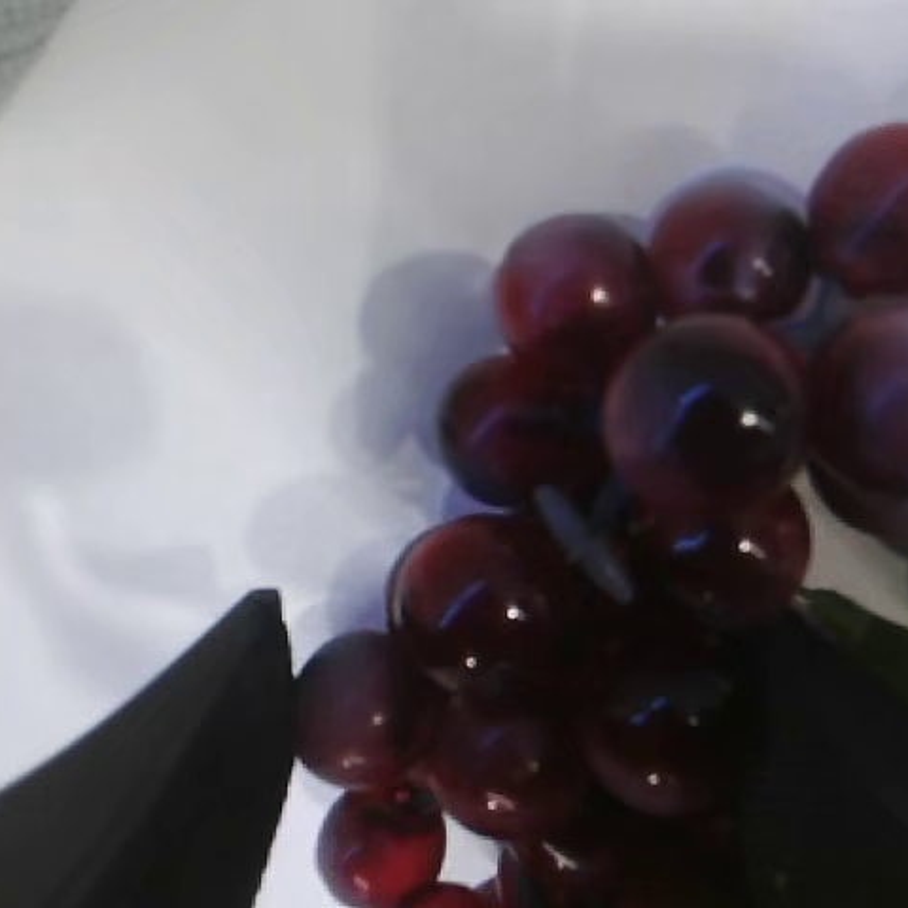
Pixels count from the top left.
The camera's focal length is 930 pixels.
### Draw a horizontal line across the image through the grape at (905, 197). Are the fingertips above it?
No.

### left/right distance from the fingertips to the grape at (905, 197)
Right by 3.9 centimeters.

